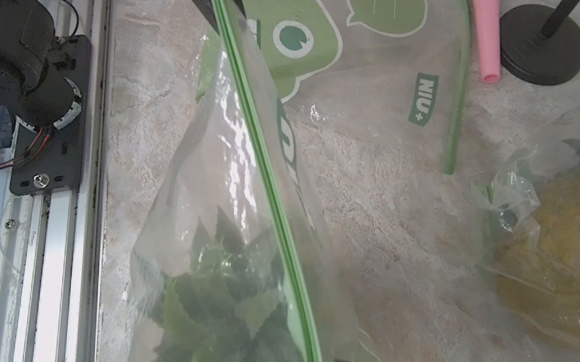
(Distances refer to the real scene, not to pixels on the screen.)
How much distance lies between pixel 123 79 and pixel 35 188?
15.5 centimetres

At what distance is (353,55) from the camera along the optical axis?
46.1cm

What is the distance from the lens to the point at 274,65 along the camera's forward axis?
41.2 cm

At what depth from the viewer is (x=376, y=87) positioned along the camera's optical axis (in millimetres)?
468

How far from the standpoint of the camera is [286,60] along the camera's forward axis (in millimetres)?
414

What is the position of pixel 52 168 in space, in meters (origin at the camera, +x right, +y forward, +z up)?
(-0.264, 0.448, 0.015)

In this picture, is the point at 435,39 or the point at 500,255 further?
the point at 435,39

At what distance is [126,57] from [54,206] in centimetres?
19.6

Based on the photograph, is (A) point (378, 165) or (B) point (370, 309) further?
(A) point (378, 165)

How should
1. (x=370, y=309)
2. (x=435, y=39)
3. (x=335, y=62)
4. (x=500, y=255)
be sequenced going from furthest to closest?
(x=435, y=39), (x=335, y=62), (x=370, y=309), (x=500, y=255)

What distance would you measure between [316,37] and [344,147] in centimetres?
12.1

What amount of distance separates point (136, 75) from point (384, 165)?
0.331m

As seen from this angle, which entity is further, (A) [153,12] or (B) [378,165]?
(A) [153,12]

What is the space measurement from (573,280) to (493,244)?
5.8 centimetres

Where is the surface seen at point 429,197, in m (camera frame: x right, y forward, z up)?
(0.156, 0.424, -0.017)

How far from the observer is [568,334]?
278 millimetres

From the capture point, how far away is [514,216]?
0.307 m

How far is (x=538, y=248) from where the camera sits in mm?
299

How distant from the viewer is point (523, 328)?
372mm

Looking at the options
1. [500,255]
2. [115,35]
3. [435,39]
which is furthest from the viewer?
[115,35]

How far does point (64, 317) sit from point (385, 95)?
16.18 inches

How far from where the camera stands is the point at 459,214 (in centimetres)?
41.6

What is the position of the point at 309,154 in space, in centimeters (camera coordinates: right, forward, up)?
(2.4, 45.0, 2.9)
